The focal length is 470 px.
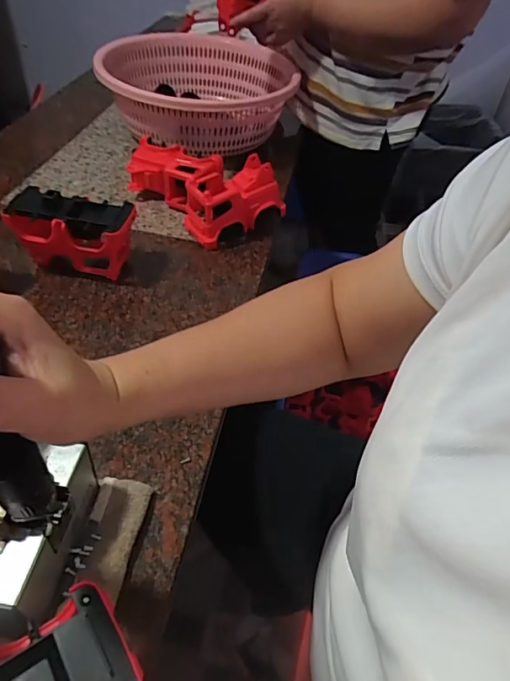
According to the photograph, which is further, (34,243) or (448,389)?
(34,243)

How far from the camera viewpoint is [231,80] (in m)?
1.096

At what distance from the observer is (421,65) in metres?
0.854

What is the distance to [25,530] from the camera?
32.7 cm

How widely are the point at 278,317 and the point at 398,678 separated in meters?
0.219

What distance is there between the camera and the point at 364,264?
35.6cm

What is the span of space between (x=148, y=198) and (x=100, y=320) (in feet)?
0.992

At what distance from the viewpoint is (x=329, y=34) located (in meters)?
0.823

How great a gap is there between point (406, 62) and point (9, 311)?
0.866m

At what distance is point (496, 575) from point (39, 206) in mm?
628

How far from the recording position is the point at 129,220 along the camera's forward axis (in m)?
0.622

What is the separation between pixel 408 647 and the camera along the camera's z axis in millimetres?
181

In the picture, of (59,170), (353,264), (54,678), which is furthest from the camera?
(59,170)

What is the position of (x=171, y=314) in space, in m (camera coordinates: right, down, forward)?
(-0.110, -0.034, 0.622)

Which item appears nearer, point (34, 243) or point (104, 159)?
point (34, 243)

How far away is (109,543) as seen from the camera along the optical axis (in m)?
0.396

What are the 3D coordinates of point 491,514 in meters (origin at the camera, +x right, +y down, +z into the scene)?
(0.087, 0.064, 0.175)

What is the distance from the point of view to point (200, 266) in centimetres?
70.7

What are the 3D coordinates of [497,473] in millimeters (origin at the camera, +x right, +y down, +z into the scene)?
(92, 50, 179)

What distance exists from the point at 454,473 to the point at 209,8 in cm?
141.8

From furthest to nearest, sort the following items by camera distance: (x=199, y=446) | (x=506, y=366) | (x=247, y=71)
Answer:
(x=247, y=71) > (x=199, y=446) > (x=506, y=366)

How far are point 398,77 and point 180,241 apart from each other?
1.691 ft

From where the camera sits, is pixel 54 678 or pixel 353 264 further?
pixel 353 264
